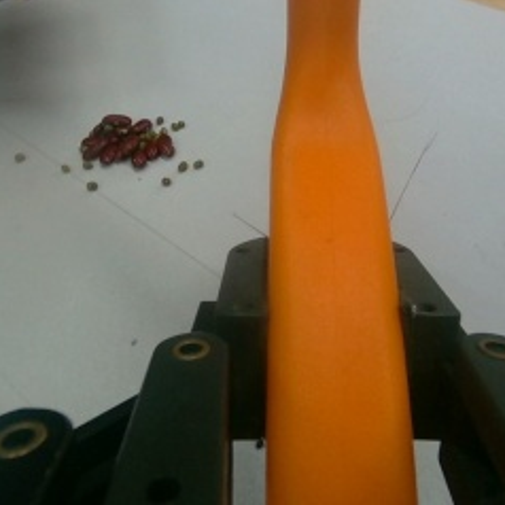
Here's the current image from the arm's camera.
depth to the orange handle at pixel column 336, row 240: 8.8 centimeters
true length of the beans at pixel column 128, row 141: 5.1 centimeters
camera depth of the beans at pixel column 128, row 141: 26.1 centimeters
